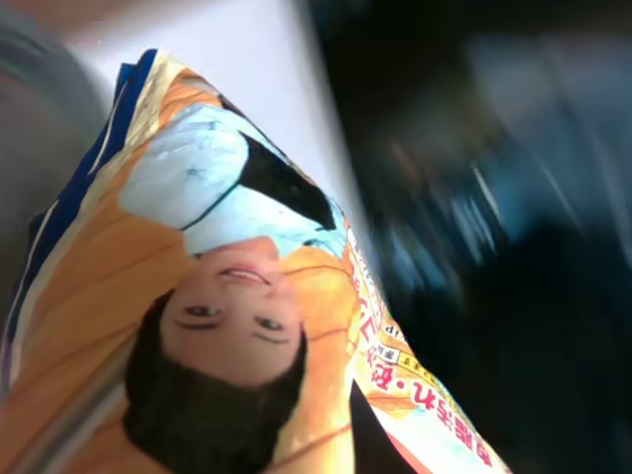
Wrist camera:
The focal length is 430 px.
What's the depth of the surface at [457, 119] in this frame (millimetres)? 566 mm.
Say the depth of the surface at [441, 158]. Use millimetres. 575 mm.
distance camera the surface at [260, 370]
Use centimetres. 7.3 cm.
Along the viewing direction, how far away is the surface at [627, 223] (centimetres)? 52.9 cm.
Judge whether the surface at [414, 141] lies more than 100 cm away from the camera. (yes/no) No.
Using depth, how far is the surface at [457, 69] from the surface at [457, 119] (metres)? 0.063 m.
